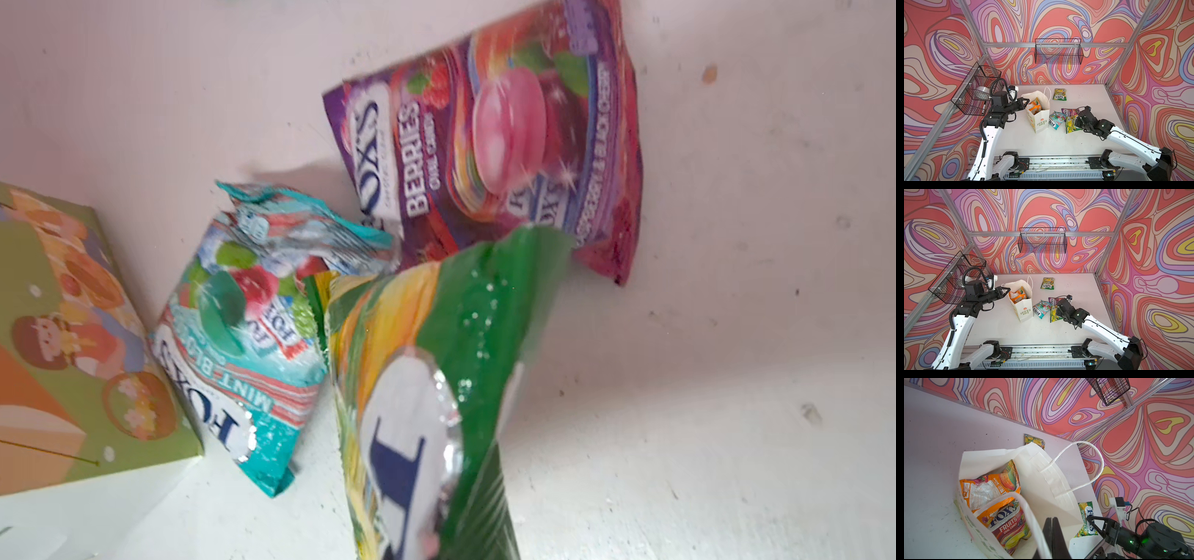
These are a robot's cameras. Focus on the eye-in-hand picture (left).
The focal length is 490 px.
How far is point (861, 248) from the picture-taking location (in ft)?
0.664

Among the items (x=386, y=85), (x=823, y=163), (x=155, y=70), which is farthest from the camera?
(x=155, y=70)

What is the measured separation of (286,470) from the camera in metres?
0.255

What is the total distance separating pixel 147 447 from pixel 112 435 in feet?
0.066

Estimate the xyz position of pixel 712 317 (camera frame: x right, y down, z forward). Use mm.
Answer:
(109, 15, 215)

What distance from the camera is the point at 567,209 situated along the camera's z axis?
20.1 centimetres

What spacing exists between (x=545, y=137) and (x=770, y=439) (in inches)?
5.63

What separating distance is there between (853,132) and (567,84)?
111 millimetres

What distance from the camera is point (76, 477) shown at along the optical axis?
21.8 cm

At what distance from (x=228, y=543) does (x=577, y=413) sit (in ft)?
0.717

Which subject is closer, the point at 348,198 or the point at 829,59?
the point at 829,59

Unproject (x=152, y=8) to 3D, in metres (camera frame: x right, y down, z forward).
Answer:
(-0.222, -0.191, 0.353)

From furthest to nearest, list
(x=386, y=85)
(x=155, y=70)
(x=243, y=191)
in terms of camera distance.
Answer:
(x=155, y=70), (x=243, y=191), (x=386, y=85)

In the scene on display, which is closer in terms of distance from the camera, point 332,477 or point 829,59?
point 829,59

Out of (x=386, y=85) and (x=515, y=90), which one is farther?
(x=386, y=85)

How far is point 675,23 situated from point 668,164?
61 millimetres

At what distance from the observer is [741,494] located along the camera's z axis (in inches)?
8.07

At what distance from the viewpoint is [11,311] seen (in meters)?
0.235

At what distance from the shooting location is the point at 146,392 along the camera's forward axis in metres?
0.278

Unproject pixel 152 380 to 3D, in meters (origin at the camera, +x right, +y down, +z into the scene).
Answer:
(-0.182, 0.057, 0.287)

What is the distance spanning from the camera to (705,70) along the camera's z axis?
0.226 meters

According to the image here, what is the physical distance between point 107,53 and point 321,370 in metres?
0.318

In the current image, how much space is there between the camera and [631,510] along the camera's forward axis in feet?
0.704
